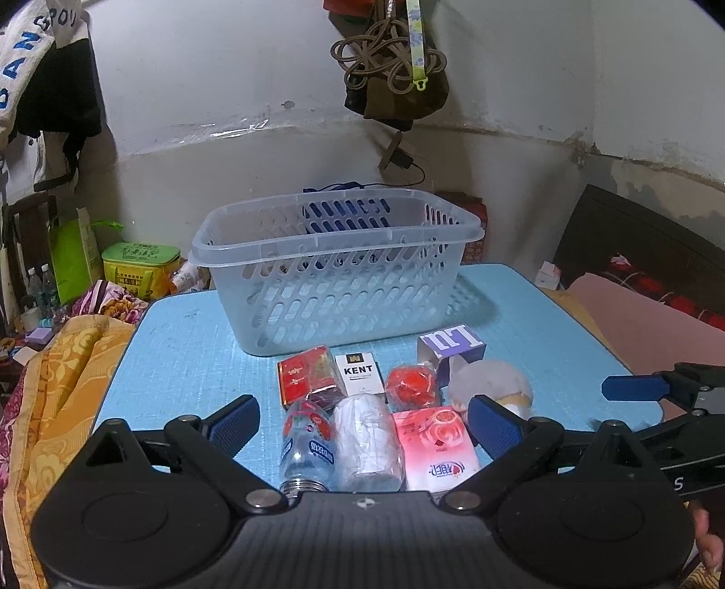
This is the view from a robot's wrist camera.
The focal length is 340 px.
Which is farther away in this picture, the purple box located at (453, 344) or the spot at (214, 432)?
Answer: The purple box located at (453, 344)
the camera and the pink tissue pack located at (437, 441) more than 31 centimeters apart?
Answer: Nope
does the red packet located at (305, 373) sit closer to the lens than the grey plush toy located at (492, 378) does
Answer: Nope
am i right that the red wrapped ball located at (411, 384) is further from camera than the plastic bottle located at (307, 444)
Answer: Yep
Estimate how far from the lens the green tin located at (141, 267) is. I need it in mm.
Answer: 891 millimeters
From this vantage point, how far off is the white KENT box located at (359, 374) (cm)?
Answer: 29.9 centimeters
